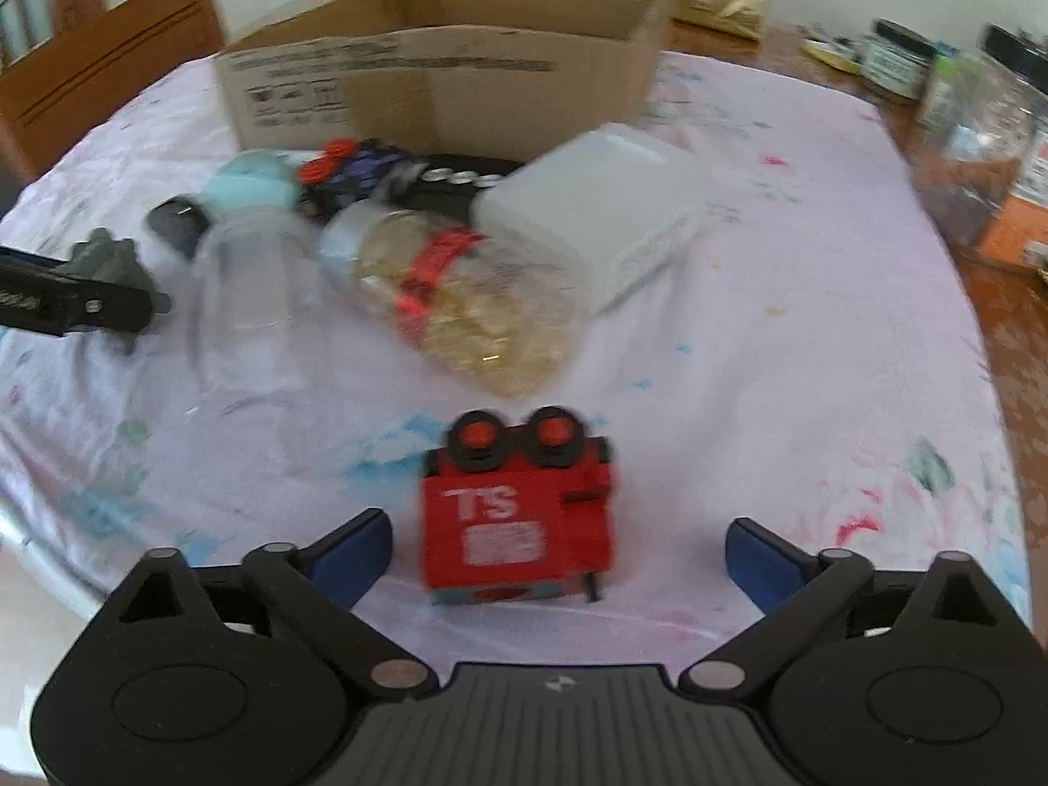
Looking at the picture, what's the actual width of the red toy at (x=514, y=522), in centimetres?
I'd say 4.5 centimetres.

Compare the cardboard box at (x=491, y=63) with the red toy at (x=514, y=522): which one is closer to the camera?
The red toy is closer to the camera.

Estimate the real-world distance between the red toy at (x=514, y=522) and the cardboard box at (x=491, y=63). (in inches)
Straight line: 8.0 inches.

